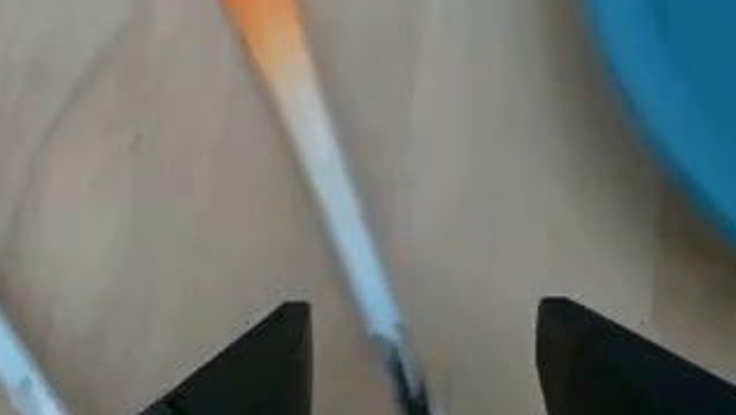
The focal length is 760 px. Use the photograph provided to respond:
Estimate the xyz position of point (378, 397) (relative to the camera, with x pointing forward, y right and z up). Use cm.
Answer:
(12.6, 0.2, -3.1)

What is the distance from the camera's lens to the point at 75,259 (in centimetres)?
13.0

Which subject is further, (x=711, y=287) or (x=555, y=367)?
(x=711, y=287)

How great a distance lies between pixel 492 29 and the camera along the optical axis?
0.464ft

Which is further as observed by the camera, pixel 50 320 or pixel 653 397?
pixel 50 320

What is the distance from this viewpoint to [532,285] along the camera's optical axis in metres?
0.130

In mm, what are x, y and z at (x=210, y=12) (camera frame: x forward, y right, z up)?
(141, -30, 37)

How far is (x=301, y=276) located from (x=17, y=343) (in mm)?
49

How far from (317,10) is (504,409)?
0.259 feet

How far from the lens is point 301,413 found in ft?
0.305

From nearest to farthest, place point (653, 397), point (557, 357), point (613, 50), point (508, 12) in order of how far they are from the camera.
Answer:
point (653, 397) < point (557, 357) < point (613, 50) < point (508, 12)

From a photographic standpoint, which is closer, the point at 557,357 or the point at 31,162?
the point at 557,357

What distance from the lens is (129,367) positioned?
126 millimetres

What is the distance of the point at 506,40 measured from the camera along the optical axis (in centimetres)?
14.1

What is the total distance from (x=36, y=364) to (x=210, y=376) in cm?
6.0

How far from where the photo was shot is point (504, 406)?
125 mm

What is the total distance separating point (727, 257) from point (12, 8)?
13.8cm

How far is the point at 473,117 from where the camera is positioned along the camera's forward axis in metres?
0.137

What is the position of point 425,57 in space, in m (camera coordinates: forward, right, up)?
(0.140, 0.010, 0.028)

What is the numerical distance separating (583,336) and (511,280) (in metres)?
0.039

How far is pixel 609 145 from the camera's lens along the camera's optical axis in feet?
0.449

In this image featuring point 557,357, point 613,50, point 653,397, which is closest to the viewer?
point 653,397
